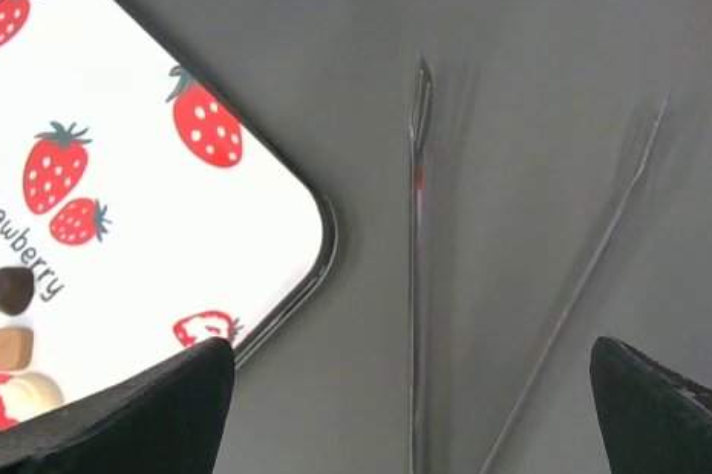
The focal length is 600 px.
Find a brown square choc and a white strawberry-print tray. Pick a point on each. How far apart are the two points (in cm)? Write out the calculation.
Brown square choc: at (8, 346), depth ~ 36.1 cm
White strawberry-print tray: at (94, 170), depth ~ 38.9 cm
Gap across the image ~ 11.8 cm
Depth gap = 38.9 - 36.1 = 2.8 cm
Distance = sqrt(gap across the image**2 + depth gap**2) = sqrt(11.8**2 + 2.8**2) = 12.1 cm
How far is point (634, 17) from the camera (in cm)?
35.7
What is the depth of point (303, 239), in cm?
34.9
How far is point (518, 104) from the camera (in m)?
0.355
